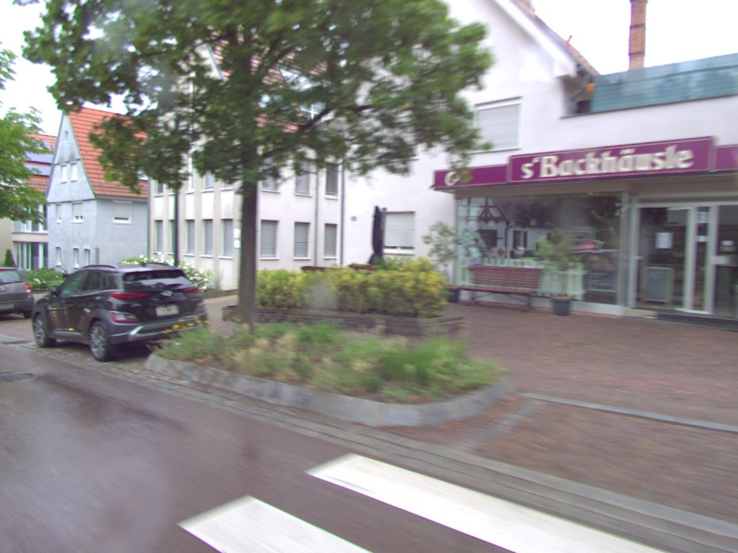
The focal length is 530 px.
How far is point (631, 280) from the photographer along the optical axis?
11.2 m

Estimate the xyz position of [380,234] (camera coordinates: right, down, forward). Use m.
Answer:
(0.34, -1.14, 14.66)

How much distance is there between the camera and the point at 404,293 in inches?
415

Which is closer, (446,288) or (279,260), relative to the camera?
(446,288)

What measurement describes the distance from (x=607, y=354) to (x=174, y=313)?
22.4 feet

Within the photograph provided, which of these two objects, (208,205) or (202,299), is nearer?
(202,299)

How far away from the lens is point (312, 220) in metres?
23.5

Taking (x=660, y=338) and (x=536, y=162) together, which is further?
(x=536, y=162)

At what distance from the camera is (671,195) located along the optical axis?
35.1ft

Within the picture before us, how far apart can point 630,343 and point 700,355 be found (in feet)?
3.57

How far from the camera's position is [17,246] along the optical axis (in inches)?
1576

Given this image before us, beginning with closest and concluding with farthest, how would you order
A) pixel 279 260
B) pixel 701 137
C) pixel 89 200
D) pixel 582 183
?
1. pixel 701 137
2. pixel 582 183
3. pixel 279 260
4. pixel 89 200

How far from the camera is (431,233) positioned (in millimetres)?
12539

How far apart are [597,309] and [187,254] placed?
1849cm

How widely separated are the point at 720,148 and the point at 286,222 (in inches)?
647

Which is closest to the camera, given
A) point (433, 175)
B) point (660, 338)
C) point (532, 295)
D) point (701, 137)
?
point (660, 338)

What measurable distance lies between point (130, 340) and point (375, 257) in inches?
294

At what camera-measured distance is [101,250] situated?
97.9 ft

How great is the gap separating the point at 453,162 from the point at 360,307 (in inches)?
166

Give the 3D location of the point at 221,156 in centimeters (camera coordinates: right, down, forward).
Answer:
(-199, -157, 709)

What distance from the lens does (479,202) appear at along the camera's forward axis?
14438 mm

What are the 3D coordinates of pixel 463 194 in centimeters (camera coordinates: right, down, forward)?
(239, -202, 1315)

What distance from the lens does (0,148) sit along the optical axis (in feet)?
60.5
